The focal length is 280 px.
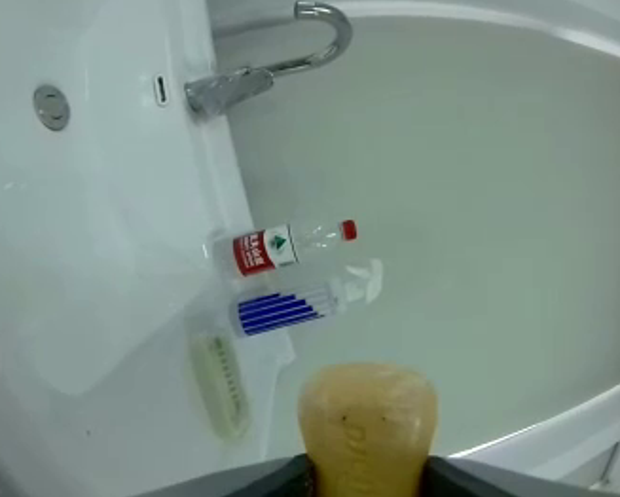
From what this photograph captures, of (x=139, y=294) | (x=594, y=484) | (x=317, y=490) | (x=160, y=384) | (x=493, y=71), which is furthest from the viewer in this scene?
(x=594, y=484)

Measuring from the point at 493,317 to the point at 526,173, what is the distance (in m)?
0.475

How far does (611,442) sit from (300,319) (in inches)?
67.77

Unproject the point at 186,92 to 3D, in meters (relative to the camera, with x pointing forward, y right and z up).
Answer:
(0.450, -0.201, 0.255)

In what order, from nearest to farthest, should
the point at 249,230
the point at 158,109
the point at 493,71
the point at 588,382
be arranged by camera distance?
the point at 158,109 → the point at 249,230 → the point at 493,71 → the point at 588,382

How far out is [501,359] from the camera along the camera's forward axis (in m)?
0.814

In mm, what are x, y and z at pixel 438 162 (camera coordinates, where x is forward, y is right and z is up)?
(727, 334, 245)

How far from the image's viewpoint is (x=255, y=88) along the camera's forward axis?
42.8 cm

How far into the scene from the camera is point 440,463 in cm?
6.4

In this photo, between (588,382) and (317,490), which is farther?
(588,382)

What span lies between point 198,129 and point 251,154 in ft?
0.807

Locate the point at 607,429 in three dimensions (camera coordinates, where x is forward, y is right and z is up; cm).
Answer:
(69.6, 135.9, -76.9)

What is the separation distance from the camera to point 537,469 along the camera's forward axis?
69.2 centimetres

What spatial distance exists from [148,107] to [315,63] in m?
0.255

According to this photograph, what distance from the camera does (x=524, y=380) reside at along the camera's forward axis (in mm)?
833

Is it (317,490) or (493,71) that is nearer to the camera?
(317,490)

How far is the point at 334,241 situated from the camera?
0.462 metres

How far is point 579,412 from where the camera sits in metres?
0.841

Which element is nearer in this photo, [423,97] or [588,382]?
[423,97]

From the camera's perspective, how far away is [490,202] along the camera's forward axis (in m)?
0.742

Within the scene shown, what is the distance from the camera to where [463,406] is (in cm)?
84.3

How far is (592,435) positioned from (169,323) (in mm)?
1621

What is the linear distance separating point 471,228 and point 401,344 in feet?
1.335
